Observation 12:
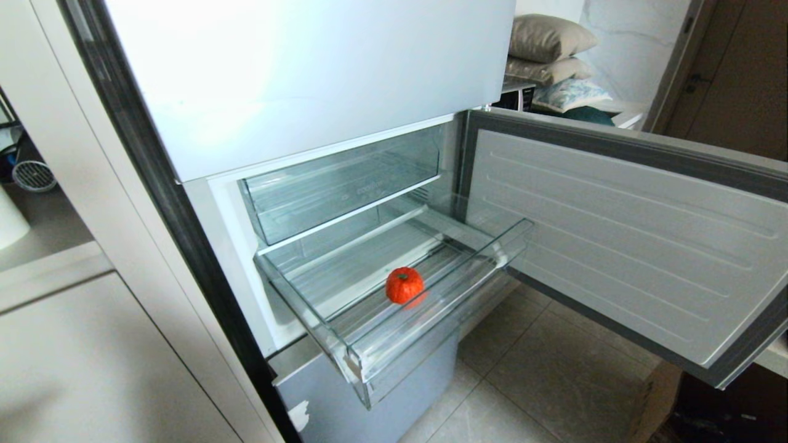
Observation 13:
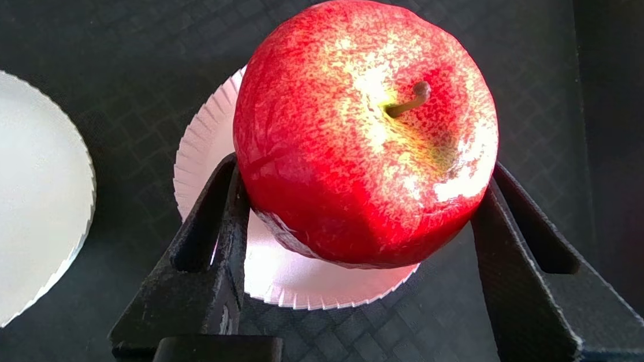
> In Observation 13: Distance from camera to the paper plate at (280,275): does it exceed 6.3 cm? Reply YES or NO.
YES
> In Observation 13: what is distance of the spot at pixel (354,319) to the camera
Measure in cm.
Approx. 14.9 cm
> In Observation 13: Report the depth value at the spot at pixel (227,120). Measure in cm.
Approx. 15.1 cm
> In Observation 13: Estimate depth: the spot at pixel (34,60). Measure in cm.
Approx. 16.4 cm
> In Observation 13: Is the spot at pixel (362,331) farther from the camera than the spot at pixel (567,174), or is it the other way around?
The spot at pixel (567,174)
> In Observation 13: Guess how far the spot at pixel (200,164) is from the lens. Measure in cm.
Approx. 14.8 cm
